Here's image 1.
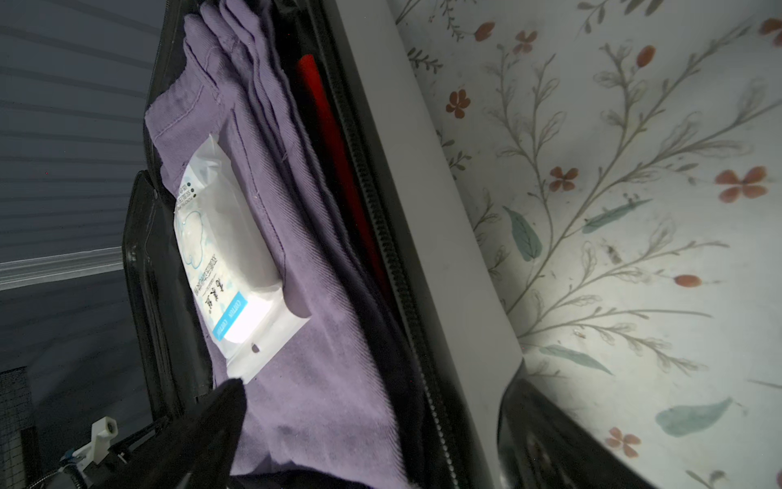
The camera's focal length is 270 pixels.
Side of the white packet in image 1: left.
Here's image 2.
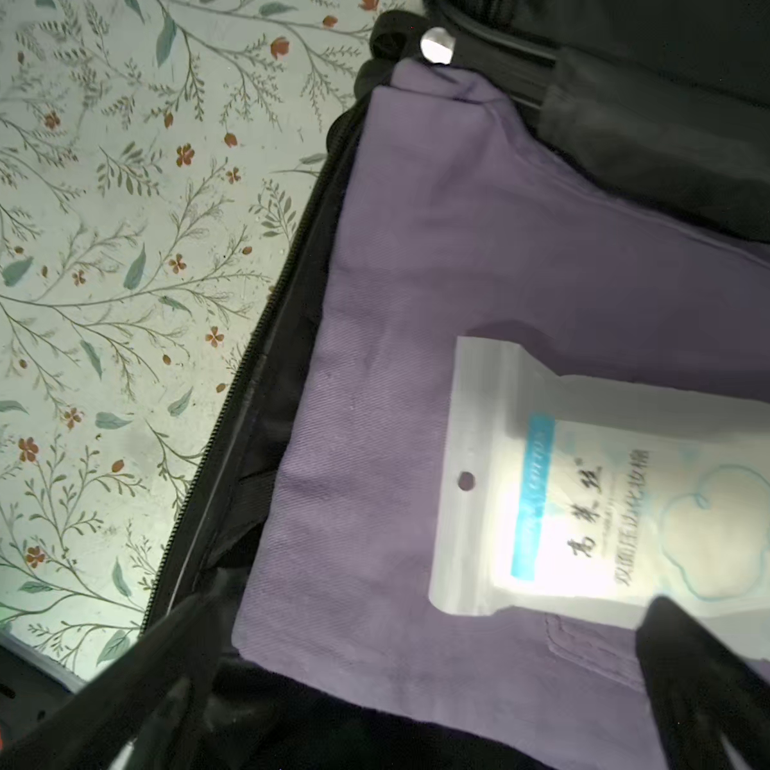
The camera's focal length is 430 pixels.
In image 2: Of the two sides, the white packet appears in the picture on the right.
